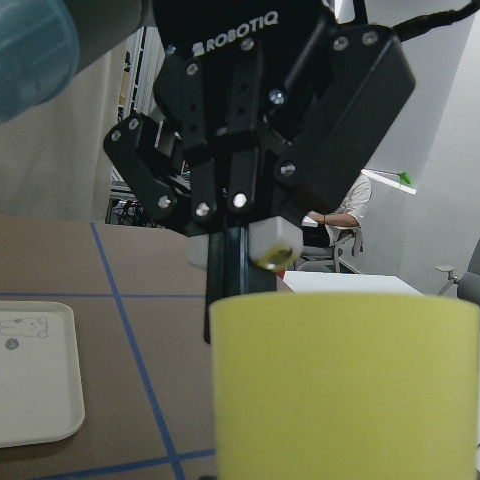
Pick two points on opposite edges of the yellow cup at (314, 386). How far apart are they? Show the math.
Real size: about 7.0 cm
Opposite edges: (214, 386), (477, 386)
Size in pixels = 477 - 214 = 263 px
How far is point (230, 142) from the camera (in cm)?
17.3
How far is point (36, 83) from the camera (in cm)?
20.5
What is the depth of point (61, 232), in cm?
106.3
